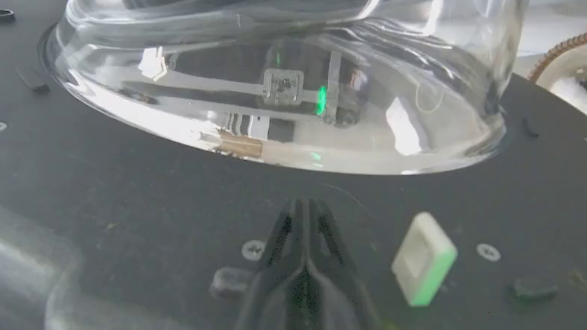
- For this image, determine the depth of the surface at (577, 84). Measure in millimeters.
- ~399 mm.
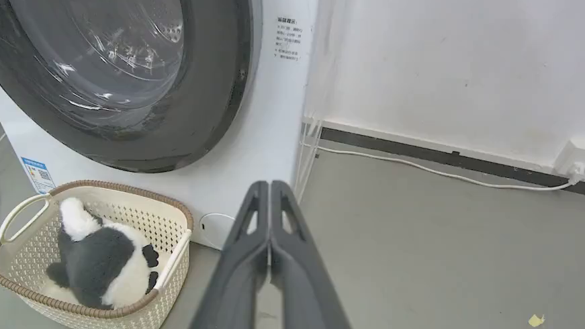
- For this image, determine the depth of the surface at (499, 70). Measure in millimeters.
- ~848 mm.
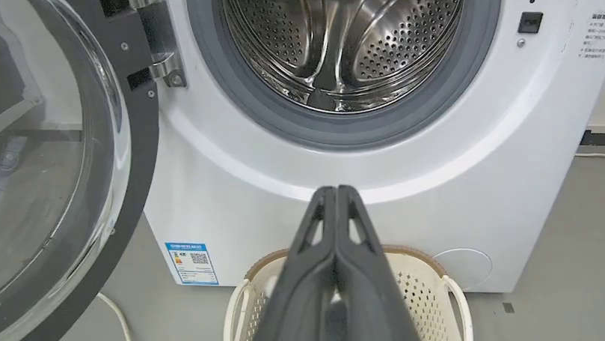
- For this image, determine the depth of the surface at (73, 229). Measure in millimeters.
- ~352 mm.
